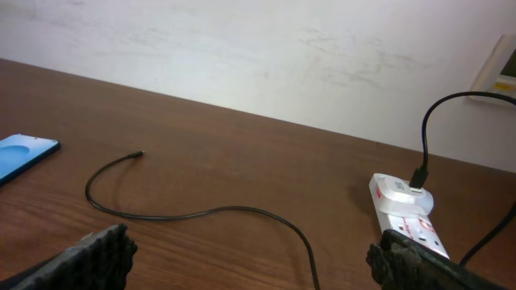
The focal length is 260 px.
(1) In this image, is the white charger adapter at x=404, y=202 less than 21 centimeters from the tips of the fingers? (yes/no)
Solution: No.
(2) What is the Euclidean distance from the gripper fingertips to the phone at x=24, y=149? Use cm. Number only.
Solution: 43.1
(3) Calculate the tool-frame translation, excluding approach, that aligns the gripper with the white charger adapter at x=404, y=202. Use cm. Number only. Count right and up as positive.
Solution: [19.2, -13.9]
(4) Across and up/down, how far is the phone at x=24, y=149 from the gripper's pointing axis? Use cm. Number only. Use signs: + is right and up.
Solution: [-33.2, -8.9]
